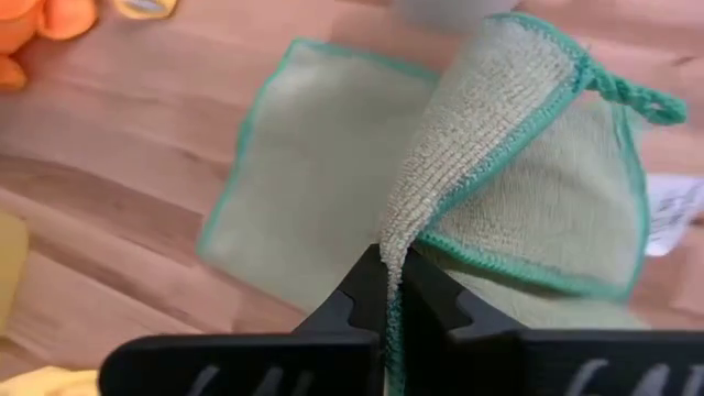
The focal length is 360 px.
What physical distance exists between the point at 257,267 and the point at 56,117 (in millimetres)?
247

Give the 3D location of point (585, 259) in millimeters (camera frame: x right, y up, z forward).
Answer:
(116, -31, 181)

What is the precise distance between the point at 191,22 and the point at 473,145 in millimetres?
278

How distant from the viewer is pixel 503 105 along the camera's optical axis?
0.113 meters

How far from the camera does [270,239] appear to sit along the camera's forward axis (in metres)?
0.264

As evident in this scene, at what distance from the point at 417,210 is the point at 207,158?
0.228 meters

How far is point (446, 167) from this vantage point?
106 millimetres

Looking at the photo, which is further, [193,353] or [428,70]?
[428,70]

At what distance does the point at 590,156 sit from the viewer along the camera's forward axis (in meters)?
0.187

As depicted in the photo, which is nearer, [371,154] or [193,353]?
[193,353]

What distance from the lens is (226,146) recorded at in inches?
10.86

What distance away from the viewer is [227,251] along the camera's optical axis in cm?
27.4

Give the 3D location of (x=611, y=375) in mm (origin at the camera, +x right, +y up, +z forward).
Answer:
(25, -18, 35)

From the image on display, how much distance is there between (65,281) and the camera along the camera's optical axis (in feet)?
1.045

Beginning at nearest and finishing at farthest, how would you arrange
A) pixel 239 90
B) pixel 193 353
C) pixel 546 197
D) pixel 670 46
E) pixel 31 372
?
pixel 193 353, pixel 546 197, pixel 670 46, pixel 239 90, pixel 31 372

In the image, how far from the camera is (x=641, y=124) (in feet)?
0.664

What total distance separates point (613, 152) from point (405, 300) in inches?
6.98

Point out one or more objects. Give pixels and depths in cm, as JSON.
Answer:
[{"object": "orange towel", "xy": [37, 25], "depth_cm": 31.7}]
